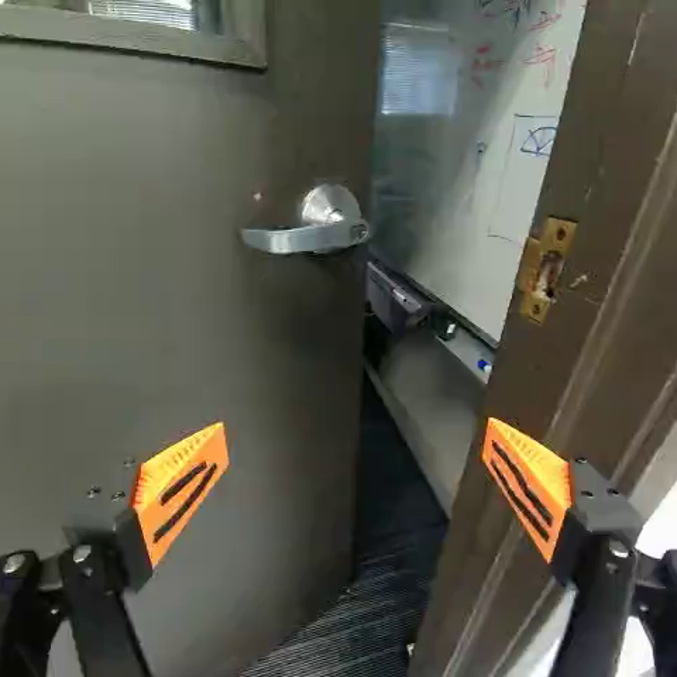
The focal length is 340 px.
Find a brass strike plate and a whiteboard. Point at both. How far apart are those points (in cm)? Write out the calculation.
Brass strike plate: at (546, 253), depth ≈ 22.0 cm
Whiteboard: at (474, 69), depth ≈ 71.1 cm
Difference across the image ≈ 55.8 cm
Depth difference = 71.1 - 22.0 = 49.1 cm
Distance = √(difference across the image² + depth difference²) = √(55.8² + 49.1²) = 74.3 cm
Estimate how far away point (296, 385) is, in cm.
51.8
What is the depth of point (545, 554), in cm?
12.7
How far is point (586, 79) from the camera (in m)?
0.162
